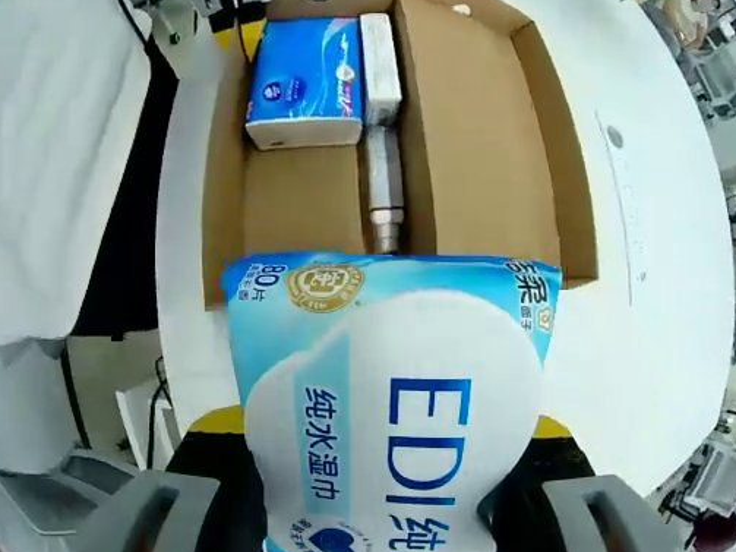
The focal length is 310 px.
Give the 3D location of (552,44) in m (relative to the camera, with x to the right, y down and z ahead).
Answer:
(0.289, -0.362, 0.315)

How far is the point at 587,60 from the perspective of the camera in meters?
0.319

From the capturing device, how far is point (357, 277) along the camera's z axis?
75 mm

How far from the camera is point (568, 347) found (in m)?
0.251

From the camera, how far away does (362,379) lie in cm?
6.4

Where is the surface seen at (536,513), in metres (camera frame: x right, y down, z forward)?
(0.038, 0.054, 0.046)

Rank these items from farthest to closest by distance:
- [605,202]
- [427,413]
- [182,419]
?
1. [605,202]
2. [182,419]
3. [427,413]

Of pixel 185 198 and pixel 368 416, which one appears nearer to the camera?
pixel 368 416

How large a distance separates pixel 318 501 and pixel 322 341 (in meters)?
0.044

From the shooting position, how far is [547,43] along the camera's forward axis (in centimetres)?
31.4

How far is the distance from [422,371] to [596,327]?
30.1 centimetres

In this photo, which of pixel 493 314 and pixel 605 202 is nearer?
pixel 493 314

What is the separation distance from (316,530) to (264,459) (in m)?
0.027

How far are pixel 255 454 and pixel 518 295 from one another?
0.258ft

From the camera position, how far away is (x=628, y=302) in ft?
0.863

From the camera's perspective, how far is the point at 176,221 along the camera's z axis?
246 mm

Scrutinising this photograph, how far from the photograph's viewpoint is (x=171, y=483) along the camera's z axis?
0.050m

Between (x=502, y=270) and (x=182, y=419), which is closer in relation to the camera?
(x=502, y=270)

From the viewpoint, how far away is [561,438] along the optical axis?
0.069 metres

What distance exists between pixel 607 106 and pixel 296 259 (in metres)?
0.507

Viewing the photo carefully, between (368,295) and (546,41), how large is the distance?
52.2cm

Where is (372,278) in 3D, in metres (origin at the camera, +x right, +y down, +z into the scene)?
(0.001, 0.001, 0.074)

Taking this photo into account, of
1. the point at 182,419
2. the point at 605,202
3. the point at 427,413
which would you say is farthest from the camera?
the point at 605,202
